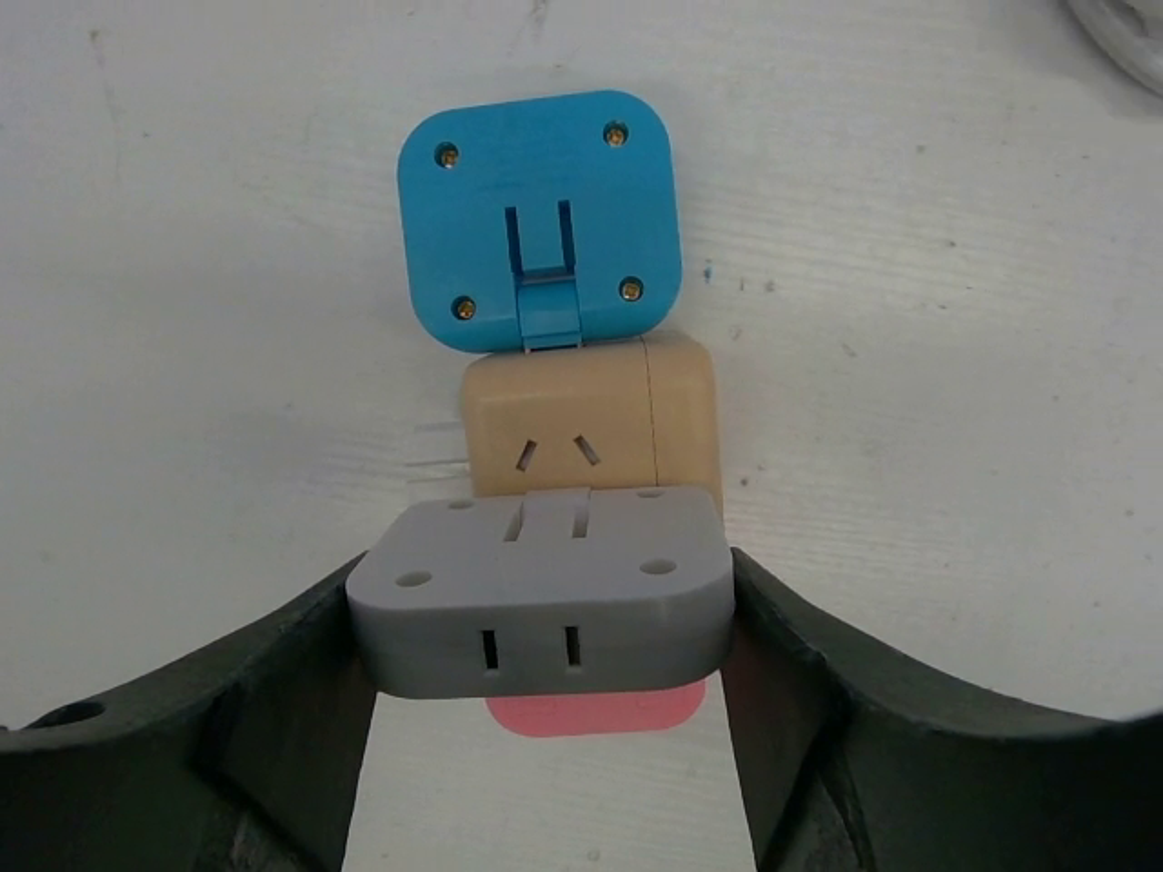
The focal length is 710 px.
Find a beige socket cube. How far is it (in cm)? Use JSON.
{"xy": [620, 413], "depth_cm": 15.7}
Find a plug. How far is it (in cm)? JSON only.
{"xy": [542, 591], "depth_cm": 10.9}
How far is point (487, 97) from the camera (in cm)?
19.6
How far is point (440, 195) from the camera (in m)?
0.162
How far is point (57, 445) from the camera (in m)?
0.221
